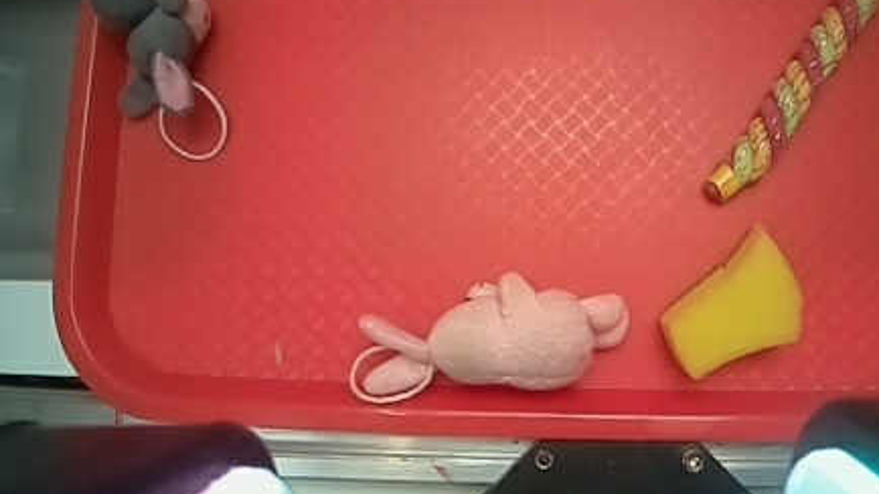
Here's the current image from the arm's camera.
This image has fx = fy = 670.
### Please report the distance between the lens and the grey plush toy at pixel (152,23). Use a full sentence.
Along the camera's viewing axis, the grey plush toy at pixel (152,23) is 298 mm out.

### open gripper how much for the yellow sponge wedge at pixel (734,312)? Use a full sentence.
A gripper closing on the yellow sponge wedge at pixel (734,312) needs an opening of about 40 mm.

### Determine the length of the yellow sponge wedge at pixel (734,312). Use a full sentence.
The maximum extent of the yellow sponge wedge at pixel (734,312) is roughly 65 mm.

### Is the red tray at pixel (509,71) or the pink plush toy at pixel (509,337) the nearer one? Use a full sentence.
When the red tray at pixel (509,71) and the pink plush toy at pixel (509,337) are compared by distance to the camera, the closer is the pink plush toy.

